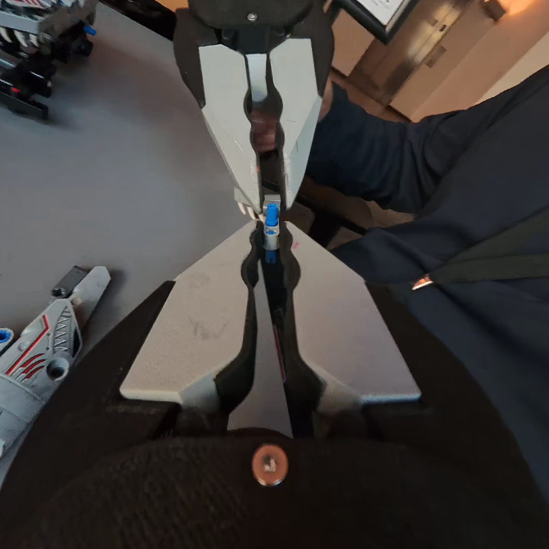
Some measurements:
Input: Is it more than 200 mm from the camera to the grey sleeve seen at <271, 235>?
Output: no
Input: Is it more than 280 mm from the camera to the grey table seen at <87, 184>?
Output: no
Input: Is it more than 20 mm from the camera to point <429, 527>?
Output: yes
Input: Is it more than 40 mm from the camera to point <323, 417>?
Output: yes
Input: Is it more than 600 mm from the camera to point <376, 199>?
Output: no
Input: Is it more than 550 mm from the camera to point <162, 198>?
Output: no
